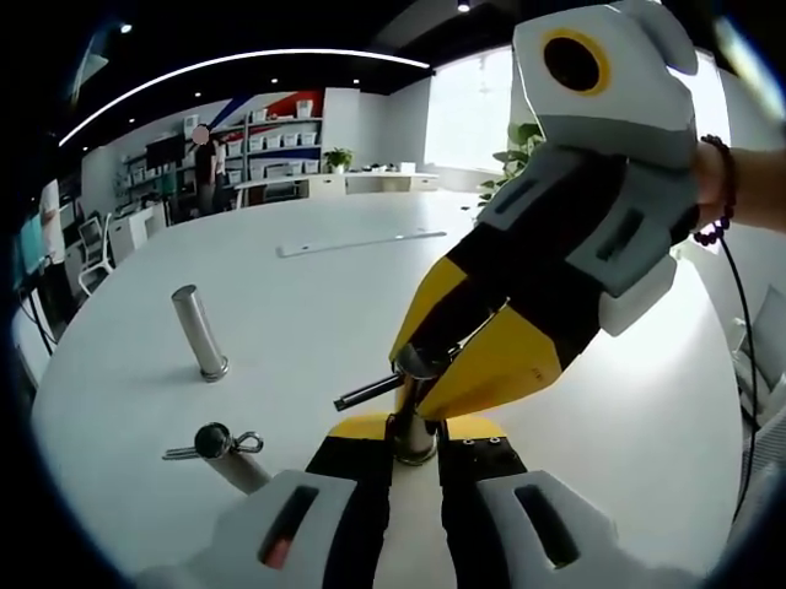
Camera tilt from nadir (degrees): 61
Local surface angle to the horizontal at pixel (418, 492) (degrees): 0
